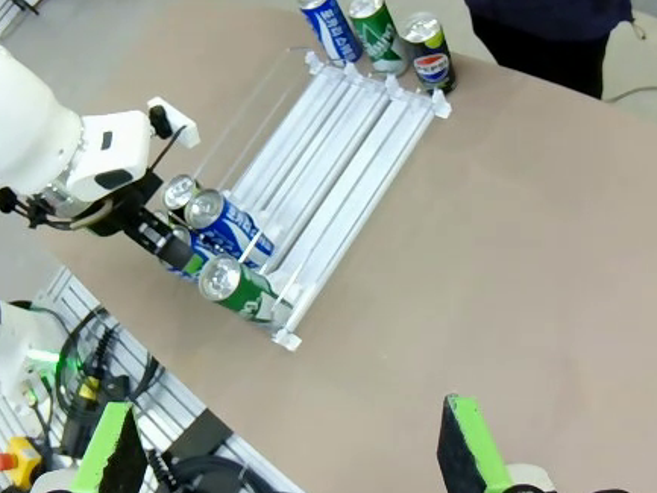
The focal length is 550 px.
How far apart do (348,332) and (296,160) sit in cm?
26.4

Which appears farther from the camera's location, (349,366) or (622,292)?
(349,366)

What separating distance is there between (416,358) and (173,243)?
0.292m

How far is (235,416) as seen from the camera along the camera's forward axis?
663 millimetres

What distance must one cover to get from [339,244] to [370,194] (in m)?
0.076

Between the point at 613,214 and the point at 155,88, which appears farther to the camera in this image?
the point at 155,88

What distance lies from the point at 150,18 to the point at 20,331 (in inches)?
90.04

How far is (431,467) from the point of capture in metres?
0.552

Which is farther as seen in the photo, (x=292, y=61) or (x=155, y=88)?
(x=155, y=88)

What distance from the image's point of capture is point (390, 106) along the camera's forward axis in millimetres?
744

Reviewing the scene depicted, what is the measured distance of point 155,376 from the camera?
35.36 inches

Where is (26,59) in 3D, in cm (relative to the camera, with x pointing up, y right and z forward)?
(126.2, -202.7, 319.2)

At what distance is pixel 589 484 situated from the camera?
48.3 cm

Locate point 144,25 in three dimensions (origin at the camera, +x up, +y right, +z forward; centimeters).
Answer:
(119.2, -97.8, 269.5)

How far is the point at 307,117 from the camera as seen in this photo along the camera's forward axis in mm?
794

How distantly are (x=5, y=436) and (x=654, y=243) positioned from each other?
1.217 metres

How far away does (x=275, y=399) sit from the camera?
2.137ft

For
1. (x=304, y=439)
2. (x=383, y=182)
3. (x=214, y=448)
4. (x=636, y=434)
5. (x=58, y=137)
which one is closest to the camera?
(x=58, y=137)

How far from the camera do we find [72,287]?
3.501ft

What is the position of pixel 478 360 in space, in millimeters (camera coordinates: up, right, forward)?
(-124, 164, 579)

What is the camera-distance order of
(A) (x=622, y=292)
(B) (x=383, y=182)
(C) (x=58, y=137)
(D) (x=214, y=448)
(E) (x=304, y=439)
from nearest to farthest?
(C) (x=58, y=137) → (A) (x=622, y=292) → (E) (x=304, y=439) → (B) (x=383, y=182) → (D) (x=214, y=448)

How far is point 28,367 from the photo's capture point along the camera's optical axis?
924mm

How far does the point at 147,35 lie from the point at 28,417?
2.727ft
